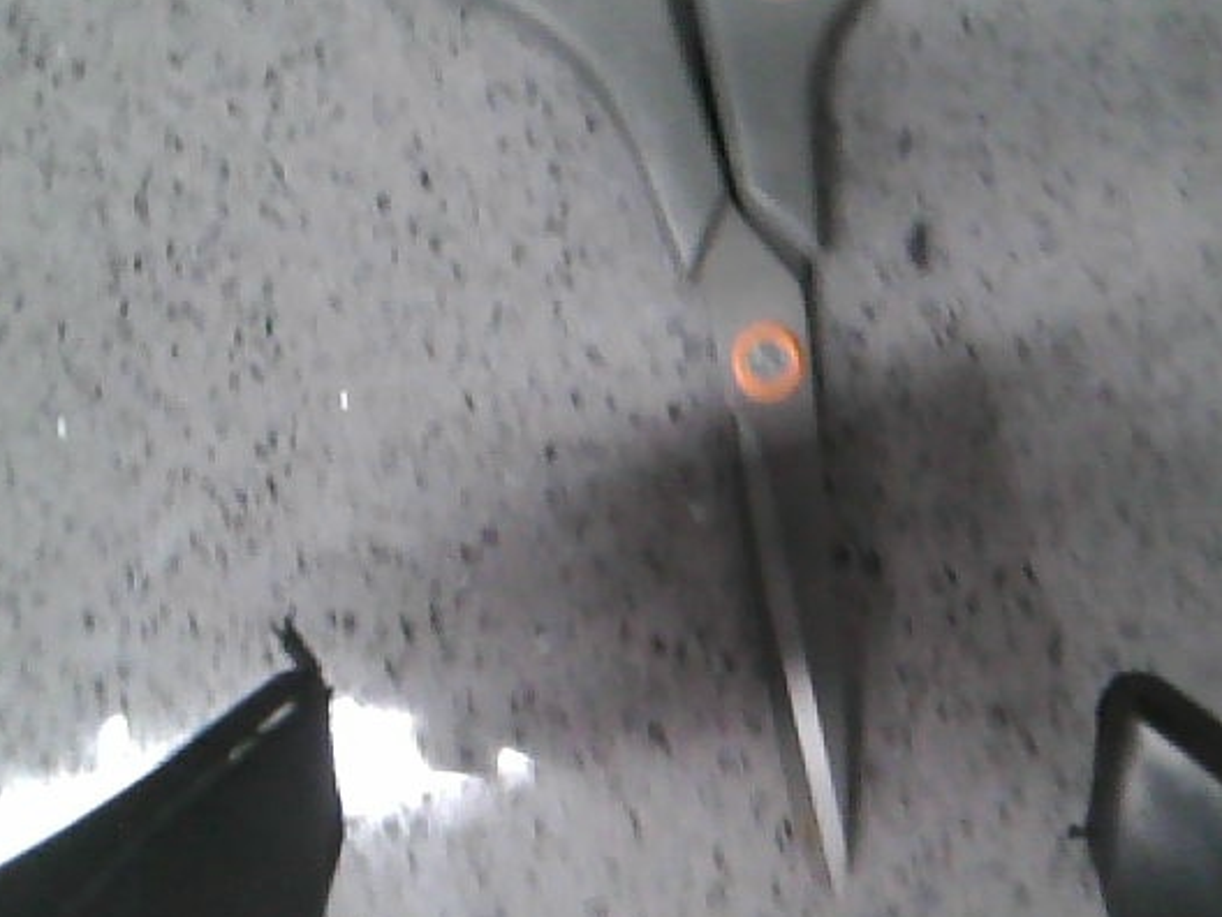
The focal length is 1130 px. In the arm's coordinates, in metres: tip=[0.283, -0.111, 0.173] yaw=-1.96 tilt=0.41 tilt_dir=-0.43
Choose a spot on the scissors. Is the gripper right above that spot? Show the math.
Scissors: at (702, 49)
Where the gripper would land: (728, 663)
Error right in the image ≈ -0.001 m
Error up in the image ≈ 0.097 m
Image right, in the arm's axes = (cos(yaw), sin(yaw)) = (cos(-1.96), sin(-1.96)) = (-0.379, -0.925)
Image up, in the arm's axes = (-sin(yaw), cos(yaw)) = (0.925, -0.379)
Move = error right × image right + error up × image up = -0.001 × (-0.379, -0.925) + 0.097 × (0.925, -0.379) = (0.090, -0.036) m
Goal = tip + move = (0.283, -0.111) + (0.090, -0.036) = (0.373, -0.147) m
Length of the move = √(0.090² + (-0.036)²) = 0.097 m
Lined up (within 0.02 m)? 0.097 ≥ 0.02, so no
